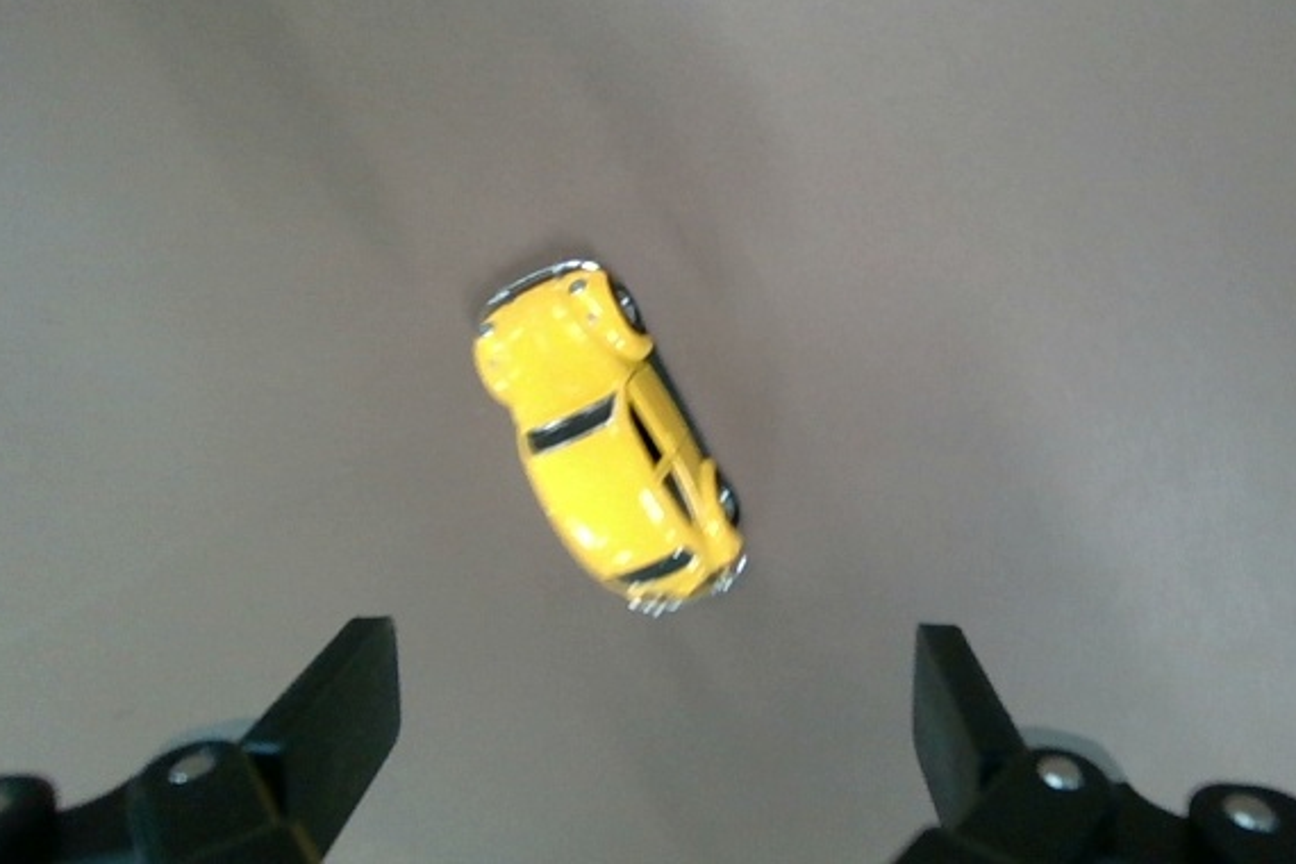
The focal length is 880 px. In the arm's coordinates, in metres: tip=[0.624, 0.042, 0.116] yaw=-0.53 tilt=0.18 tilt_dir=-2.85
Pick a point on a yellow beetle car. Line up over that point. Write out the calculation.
Yellow beetle car: pixel (637, 501)
Spot straight below the gripper: (727, 428)
Gap right in the picture ~ -0.020 m
Gap up in the picture ~ -0.009 m
Picture right, in the arm's axes = (cos(yaw), sin(yaw)) = (cos(-0.53), sin(-0.53)) = (0.863, -0.506)
Picture up, in the arm's axes = (-sin(yaw), cos(yaw)) = (0.506, 0.863)
Move = gap right * picture right + gap up * picture up = -0.020 * (0.863, -0.506) + (-0.009) * (0.506, 0.863) = (-0.022, 0.002) m
Target = tip + move = (0.624, 0.042) + (-0.022, 0.002) = (0.602, 0.044) m
Length of the move = sqrt((-0.022)**2 + 0.002**2) = 0.022 m
Lined up before moving (within 0.02 m)? 0.022 >= 0.02, so no
